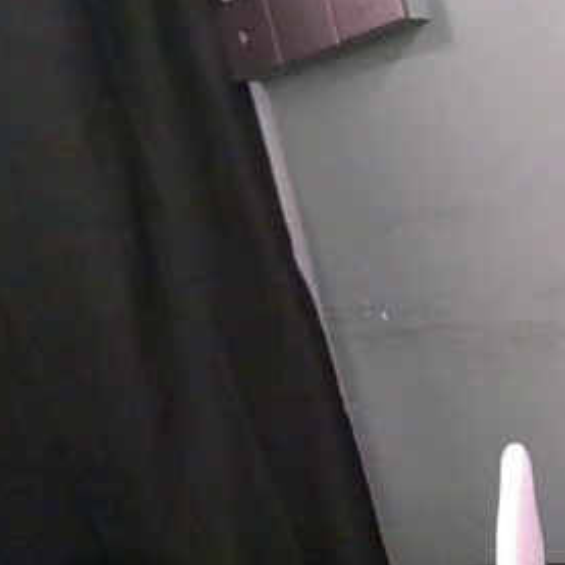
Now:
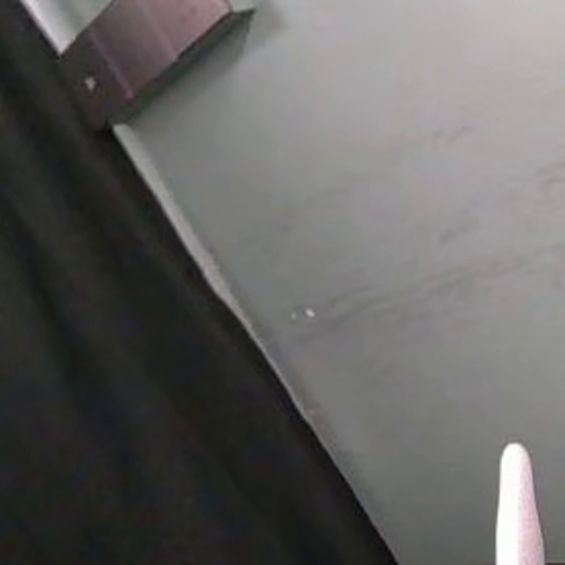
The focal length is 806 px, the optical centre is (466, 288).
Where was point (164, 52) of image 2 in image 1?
[327, 33]
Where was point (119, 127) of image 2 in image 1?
[255, 84]
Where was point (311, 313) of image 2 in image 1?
[384, 315]
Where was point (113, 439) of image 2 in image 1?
[162, 380]
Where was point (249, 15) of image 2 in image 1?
[422, 23]
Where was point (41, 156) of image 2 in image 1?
[176, 92]
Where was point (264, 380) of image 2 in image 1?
[319, 365]
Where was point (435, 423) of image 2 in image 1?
[472, 458]
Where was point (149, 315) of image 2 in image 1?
[231, 271]
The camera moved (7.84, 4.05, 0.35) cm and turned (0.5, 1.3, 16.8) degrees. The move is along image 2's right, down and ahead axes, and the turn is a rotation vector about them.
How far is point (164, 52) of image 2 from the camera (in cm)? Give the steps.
In image 1: (327, 33)
Lens distortion: small
With the camera's turn undone = (327, 33) rotated by (-0.5, -1.3, -16.8) degrees = (242, 93)
Shift in x = 242 - 164 = 78 px
Pixels from centre = 242 - 466 = -224 px
Depth = (focal length * move right - pixels from centre * move ahead) / shift = (806 * 7.84 - (-224) * 0.35) / 78 = (6319.04 - (-78.4)) / 78 = 6397.44 / 78 = 82.0 cm
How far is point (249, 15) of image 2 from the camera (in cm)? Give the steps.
In image 1: (422, 23)
Lens distortion: small
With the camera's turn undone = (422, 23) rotated by (-0.5, -1.3, -16.8) degrees = (330, 57)
Shift in x = 330 - 249 = 81 px
Pixels from centre = 330 - 466 = -136 px
Depth = (focal length * move right - pixels from centre * move ahead) / shift = (806 * 7.84 - (-136) * 0.35) / 81 = (6319.04 - (-47.6)) / 81 = 6366.64 / 81 = 78.6 cm
